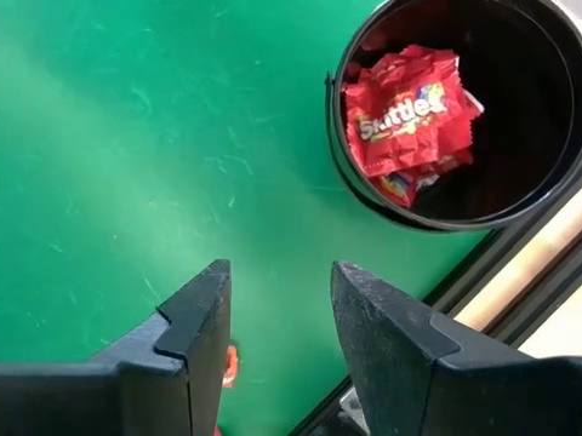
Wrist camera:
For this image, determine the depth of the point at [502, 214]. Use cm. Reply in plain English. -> In camera coordinates, the point at [502, 214] has a depth of 23.8 centimeters.
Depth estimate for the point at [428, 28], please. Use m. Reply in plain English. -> In camera coordinates, the point at [428, 28] has a depth of 0.271 meters.
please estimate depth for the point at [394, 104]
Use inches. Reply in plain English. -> In camera coordinates, the point at [394, 104] has a depth of 10.8 inches.
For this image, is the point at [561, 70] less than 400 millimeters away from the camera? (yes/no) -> Yes
